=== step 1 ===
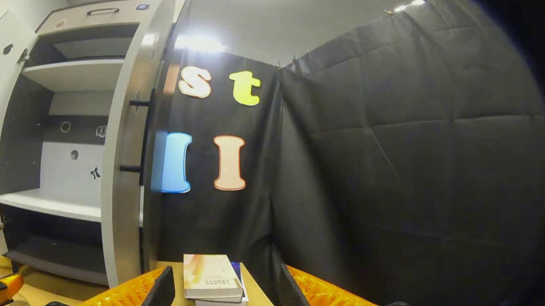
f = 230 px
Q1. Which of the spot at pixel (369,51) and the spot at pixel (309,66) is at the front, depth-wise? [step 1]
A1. The spot at pixel (369,51) is the nearer one.

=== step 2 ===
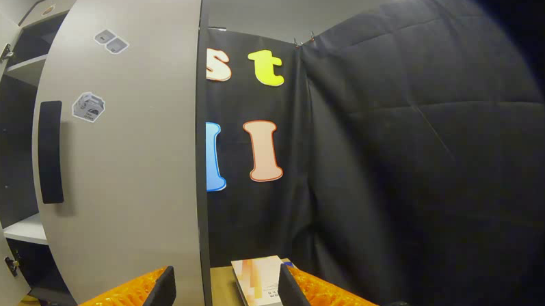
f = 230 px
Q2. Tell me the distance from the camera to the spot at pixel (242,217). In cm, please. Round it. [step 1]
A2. It's roughly 110 cm from the lens.

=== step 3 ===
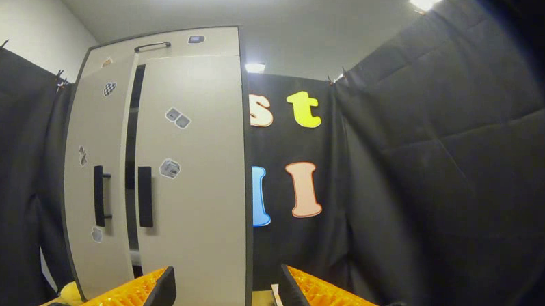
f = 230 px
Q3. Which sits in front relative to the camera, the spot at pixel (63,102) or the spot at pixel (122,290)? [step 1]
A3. The spot at pixel (122,290), I think.

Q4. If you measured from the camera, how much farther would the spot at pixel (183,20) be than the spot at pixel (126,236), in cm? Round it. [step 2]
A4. 6 cm.

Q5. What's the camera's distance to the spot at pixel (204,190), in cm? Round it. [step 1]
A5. Depth: 99 cm.

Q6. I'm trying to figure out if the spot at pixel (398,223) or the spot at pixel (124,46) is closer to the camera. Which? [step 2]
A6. The spot at pixel (124,46) is the nearer one.

